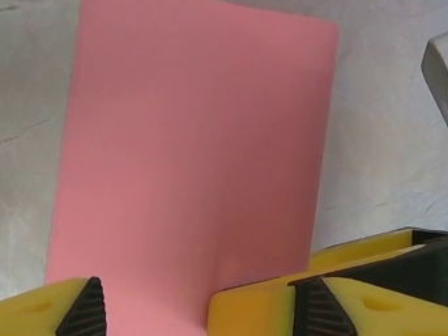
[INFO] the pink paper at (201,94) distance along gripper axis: 2.7 inches
